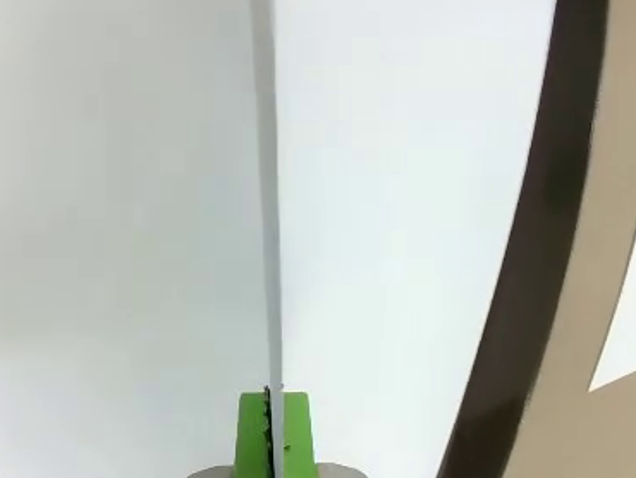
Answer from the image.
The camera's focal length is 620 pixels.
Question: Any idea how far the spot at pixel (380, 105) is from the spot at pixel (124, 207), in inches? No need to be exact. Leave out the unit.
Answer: 4

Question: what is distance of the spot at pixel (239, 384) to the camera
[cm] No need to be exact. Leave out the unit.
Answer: 23

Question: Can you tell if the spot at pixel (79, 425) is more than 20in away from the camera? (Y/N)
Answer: N

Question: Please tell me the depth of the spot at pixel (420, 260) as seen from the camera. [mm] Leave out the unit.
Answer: 246

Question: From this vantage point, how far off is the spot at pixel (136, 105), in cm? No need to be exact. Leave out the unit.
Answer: 17

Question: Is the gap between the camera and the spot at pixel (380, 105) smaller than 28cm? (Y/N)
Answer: Y

